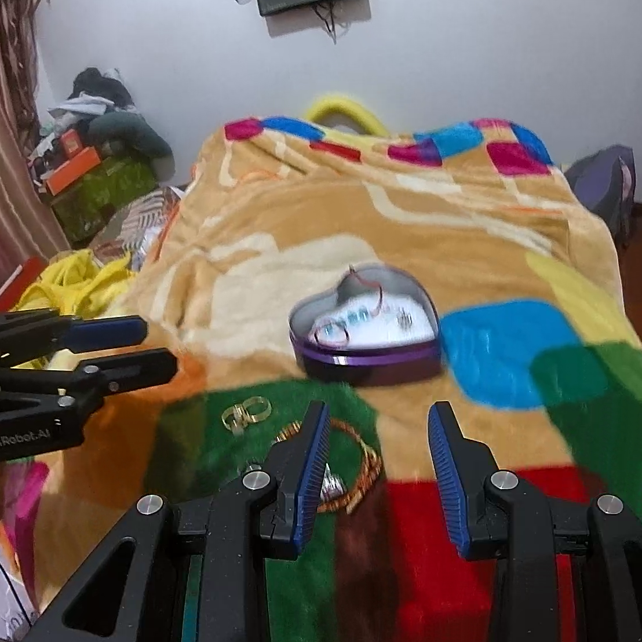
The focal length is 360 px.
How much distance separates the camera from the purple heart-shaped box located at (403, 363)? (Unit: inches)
8.5 in

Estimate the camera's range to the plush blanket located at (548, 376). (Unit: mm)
213 mm

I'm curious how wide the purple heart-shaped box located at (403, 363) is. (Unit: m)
0.096 m

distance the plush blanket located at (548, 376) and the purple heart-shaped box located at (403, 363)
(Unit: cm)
9.6 cm

